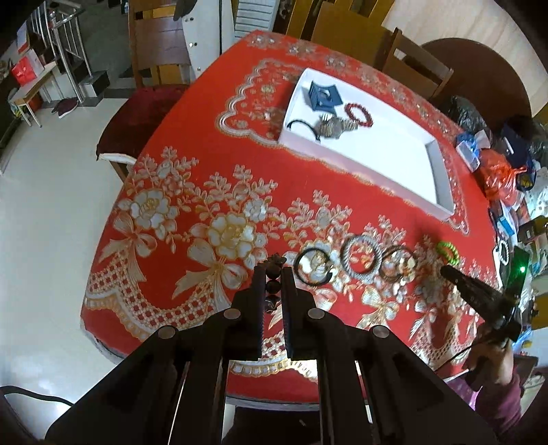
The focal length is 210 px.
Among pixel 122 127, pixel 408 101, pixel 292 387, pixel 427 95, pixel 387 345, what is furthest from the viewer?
pixel 427 95

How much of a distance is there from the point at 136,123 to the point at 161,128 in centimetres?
56.2

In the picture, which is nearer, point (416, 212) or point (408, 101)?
point (416, 212)

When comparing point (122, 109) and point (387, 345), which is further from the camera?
point (122, 109)

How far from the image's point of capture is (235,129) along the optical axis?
276 mm

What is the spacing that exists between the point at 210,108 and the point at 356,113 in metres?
0.271

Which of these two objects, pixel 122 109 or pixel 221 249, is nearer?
pixel 221 249

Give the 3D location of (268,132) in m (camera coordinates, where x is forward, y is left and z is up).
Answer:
(0.285, 0.004, 0.131)

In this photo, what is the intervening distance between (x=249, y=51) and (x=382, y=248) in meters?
0.504

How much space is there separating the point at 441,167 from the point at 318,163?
0.302m

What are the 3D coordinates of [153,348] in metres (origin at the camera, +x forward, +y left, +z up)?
(0.052, 0.038, -0.040)

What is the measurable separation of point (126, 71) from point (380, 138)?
2.332 metres

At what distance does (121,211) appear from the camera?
20.6 cm

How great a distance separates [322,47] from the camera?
0.472 metres

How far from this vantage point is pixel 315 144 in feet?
0.844

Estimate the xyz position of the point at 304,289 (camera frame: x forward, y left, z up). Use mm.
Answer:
(220, -37, -71)

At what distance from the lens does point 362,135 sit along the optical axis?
32.6cm

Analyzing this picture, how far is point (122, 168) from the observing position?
2.267ft

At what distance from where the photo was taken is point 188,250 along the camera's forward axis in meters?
0.210

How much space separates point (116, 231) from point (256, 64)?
0.410m

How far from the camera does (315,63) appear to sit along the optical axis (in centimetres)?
40.9

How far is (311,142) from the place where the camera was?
0.843 ft

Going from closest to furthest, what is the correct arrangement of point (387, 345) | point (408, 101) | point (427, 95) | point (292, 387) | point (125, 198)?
point (387, 345) → point (292, 387) → point (125, 198) → point (408, 101) → point (427, 95)
